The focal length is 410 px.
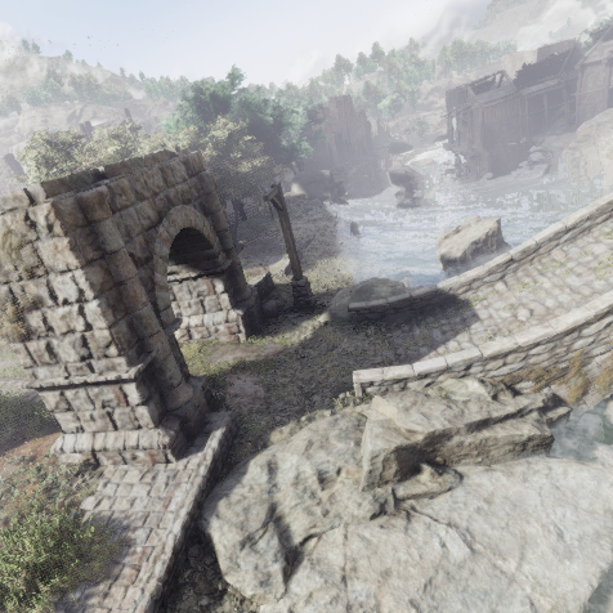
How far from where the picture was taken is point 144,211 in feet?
30.2

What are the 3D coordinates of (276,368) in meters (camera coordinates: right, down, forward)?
(-0.95, 1.84, 12.19)

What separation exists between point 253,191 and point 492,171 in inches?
1276

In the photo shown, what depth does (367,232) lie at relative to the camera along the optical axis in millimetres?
30260

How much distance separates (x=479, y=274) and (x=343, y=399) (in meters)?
5.60

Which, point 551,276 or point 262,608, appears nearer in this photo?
point 262,608

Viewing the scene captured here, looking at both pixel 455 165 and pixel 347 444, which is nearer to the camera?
pixel 347 444

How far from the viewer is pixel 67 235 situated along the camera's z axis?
6.79 metres

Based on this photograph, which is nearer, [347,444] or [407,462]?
[407,462]

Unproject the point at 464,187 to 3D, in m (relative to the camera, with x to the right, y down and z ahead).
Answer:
(15.80, -12.15, 43.57)

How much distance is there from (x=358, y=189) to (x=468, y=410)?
167 feet

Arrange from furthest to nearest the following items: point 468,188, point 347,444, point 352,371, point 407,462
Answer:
point 468,188, point 352,371, point 347,444, point 407,462

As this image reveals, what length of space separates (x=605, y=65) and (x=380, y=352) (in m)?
50.1

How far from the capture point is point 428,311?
42.6 feet

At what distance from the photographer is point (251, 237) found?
30142 millimetres

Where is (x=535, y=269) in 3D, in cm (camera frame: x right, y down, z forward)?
(621, -102, 1200)

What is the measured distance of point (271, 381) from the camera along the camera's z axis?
456 inches

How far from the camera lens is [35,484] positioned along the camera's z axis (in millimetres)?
8662

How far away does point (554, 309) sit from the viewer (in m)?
10.3

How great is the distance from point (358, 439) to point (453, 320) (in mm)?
5005

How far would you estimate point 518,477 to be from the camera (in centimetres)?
817

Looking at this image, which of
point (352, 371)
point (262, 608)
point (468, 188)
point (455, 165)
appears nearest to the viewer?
point (262, 608)

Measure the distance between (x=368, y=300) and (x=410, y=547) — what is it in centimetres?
815
